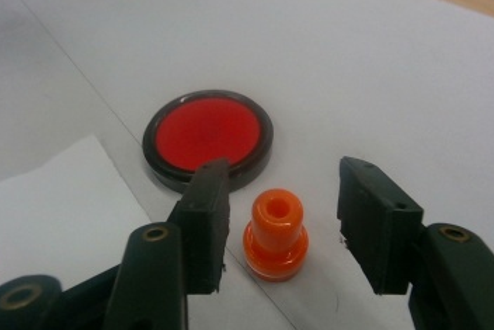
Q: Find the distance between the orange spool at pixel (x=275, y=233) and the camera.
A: The camera is 0.104 m from the orange spool at pixel (x=275, y=233).
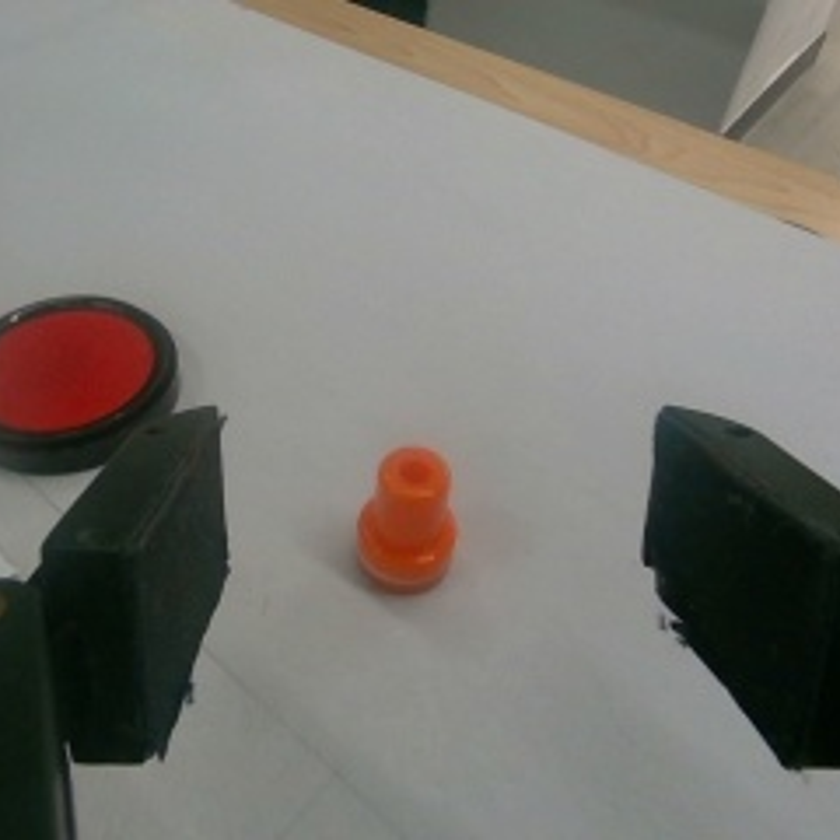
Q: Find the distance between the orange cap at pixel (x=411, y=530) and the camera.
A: The camera is 0.188 m from the orange cap at pixel (x=411, y=530).
